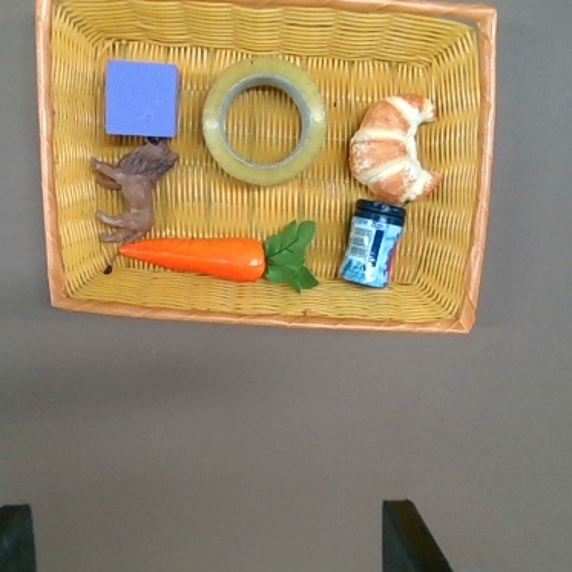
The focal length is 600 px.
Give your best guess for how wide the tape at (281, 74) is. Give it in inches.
about 4.4 inches
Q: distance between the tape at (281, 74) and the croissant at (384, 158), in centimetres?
about 11.9 centimetres
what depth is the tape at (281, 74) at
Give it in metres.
about 0.525 metres
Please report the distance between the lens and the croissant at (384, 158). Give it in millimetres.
about 536 millimetres
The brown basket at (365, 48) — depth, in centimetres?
about 54.6 centimetres
